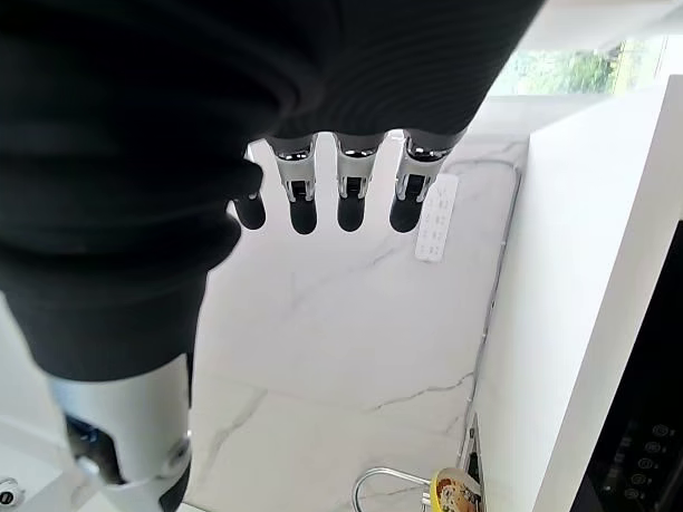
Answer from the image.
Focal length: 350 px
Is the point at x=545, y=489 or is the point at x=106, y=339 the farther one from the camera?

point at x=545, y=489

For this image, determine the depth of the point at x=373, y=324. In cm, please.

99.6

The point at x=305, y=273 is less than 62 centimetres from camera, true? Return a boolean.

false

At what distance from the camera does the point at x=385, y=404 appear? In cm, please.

105.6

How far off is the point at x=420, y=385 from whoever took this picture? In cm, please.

100.7

